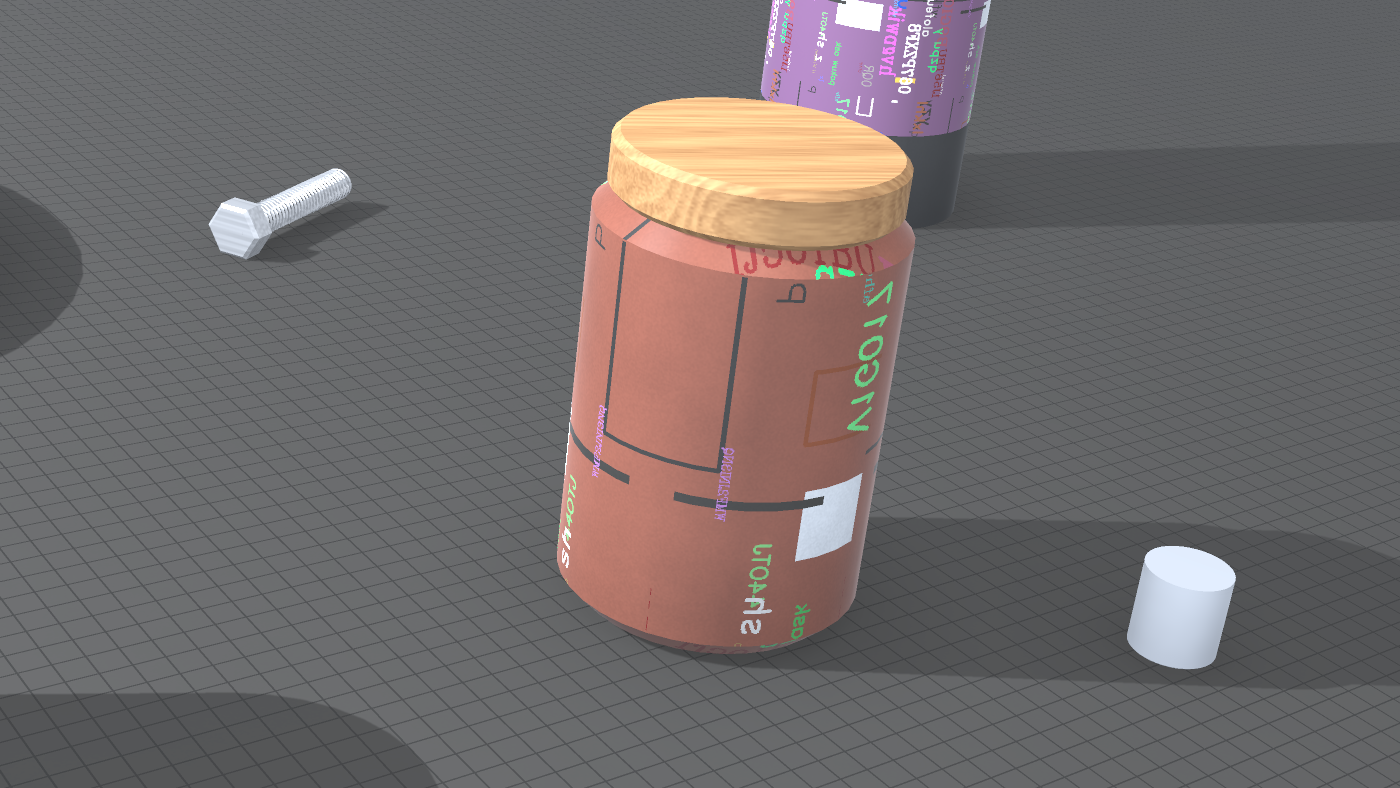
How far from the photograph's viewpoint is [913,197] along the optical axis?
844 millimetres

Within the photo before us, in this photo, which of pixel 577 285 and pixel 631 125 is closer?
pixel 631 125

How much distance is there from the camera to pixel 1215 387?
2.410 feet

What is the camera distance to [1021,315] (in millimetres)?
776

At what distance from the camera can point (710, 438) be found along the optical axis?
50.2 centimetres

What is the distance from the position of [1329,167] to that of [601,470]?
0.596m

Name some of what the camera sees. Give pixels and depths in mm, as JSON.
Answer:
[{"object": "bolt", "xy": [259, 220], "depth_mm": 735}]

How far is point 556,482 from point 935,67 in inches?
11.61

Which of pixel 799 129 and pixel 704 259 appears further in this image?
pixel 799 129

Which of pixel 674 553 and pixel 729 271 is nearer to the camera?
pixel 729 271

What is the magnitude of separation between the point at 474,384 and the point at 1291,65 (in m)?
0.683

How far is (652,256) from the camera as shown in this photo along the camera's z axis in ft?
1.611

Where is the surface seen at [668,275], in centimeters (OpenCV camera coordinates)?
(-0.7, -2.8, 49.0)

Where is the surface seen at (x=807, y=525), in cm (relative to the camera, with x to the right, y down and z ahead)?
(2.7, 3.3, 51.8)

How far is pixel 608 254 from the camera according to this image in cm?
50.3

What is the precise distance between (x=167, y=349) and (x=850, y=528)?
25.1cm

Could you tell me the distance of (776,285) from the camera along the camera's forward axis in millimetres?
485

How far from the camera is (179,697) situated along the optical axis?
48.9cm
